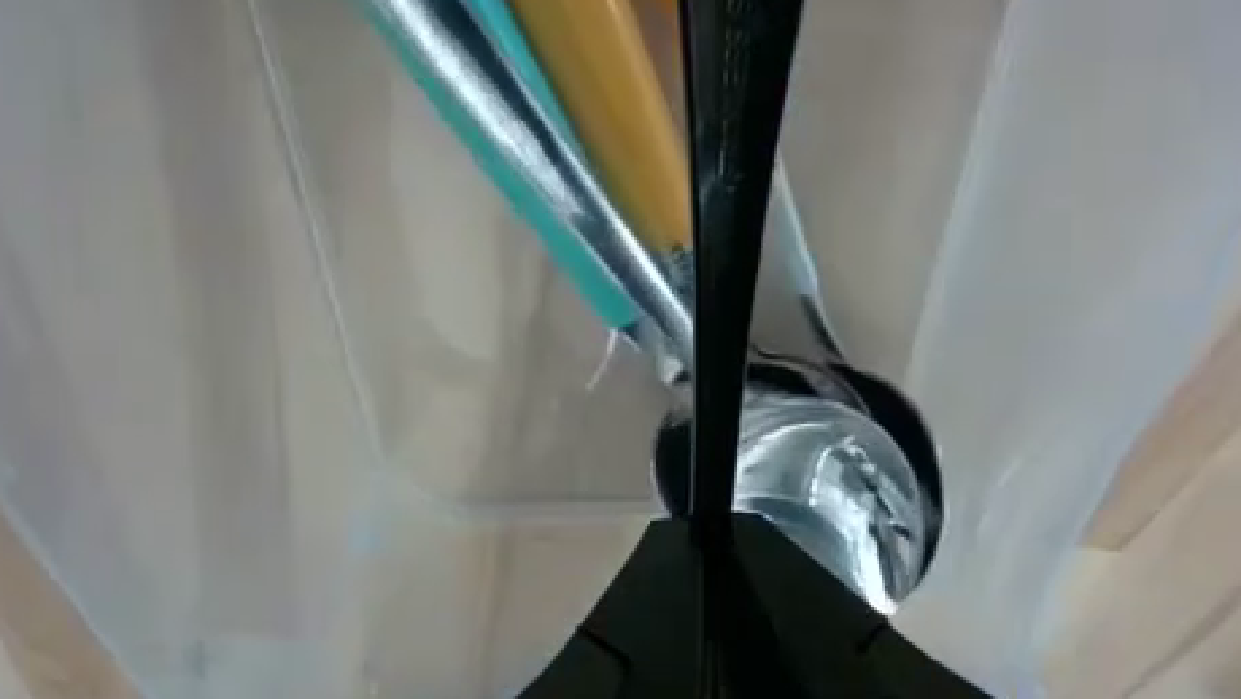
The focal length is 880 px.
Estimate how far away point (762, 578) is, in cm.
8.5
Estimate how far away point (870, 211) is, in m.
0.163
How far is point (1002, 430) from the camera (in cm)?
20.4
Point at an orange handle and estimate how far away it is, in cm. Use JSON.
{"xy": [646, 171], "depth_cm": 14.9}
